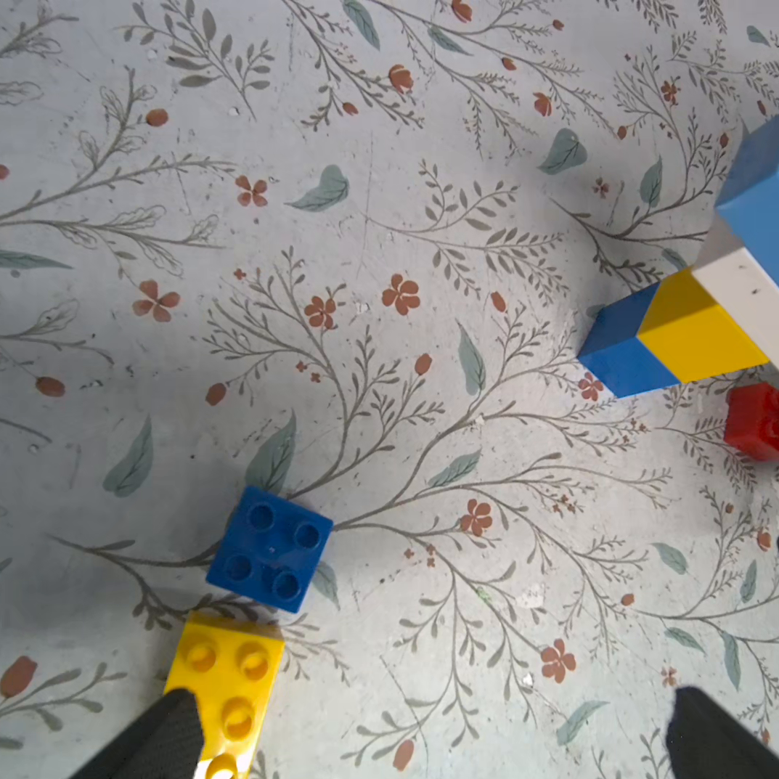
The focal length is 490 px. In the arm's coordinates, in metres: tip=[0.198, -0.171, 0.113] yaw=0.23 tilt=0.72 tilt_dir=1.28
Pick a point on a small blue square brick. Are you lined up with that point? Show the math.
Small blue square brick: pixel (274, 539)
Going straight down, the gripper lands at: (324, 612)
Gap right in the image: about -0.021 m
Gap up in the image: about 0.028 m
Image right, in the arm's axes = (cos(yaw), sin(yaw)) = (cos(0.23), sin(0.23)) = (0.974, 0.228)
Image up, in the arm's axes = (-sin(yaw), cos(yaw)) = (-0.228, 0.974)
Move = gap right * image right + gap up * image up = -0.021 * (0.974, 0.228) + 0.028 * (-0.228, 0.974) = (-0.027, 0.022) m
New position = tip + move = (0.198, -0.171) + (-0.027, 0.022) = (0.171, -0.149) m
Length of the move = sqrt((-0.027)^2 + 0.022^2) = 0.035 m
Lined up (within 0.02 m)? 0.035 >= 0.02, so no
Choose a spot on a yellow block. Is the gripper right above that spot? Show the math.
Yellow block: pixel (690, 334)
Going straight down, the gripper lands at: (324, 612)
Gap right in the image: about 0.126 m
Gap up in the image: about 0.100 m
Image right, in the arm's axes = (cos(yaw), sin(yaw)) = (cos(0.23), sin(0.23)) = (0.974, 0.228)
Image up, in the arm's axes = (-sin(yaw), cos(yaw)) = (-0.228, 0.974)
Move = gap right * image right + gap up * image up = 0.126 * (0.974, 0.228) + 0.100 * (-0.228, 0.974) = (0.100, 0.126) m
New position = tip + move = (0.198, -0.171) + (0.100, 0.126) = (0.298, -0.045) m
Length of the move = sqrt(0.100^2 + 0.126^2) = 0.161 m
Lined up (within 0.02 m)? 0.161 >= 0.02, so no
